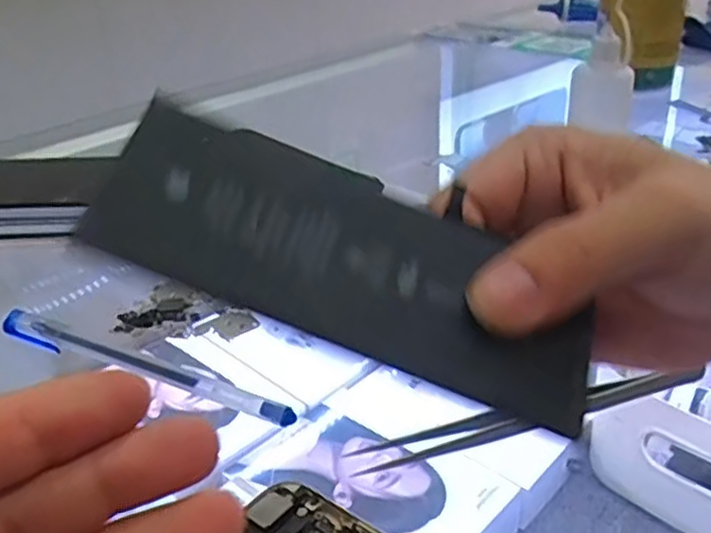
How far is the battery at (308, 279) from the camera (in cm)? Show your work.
Edge pixels: (110, 169), (590, 360)
Actual size ≈ 11.9 cm
Size in pixels = sqrt((590 - 110)^2 + (360 - 169)^2) = 517 px
Focal length ≈ 720 px
Distance from the camera = focal length * actual size / size in pixels = 720 * 11.9 / 517 = 16.6 cm
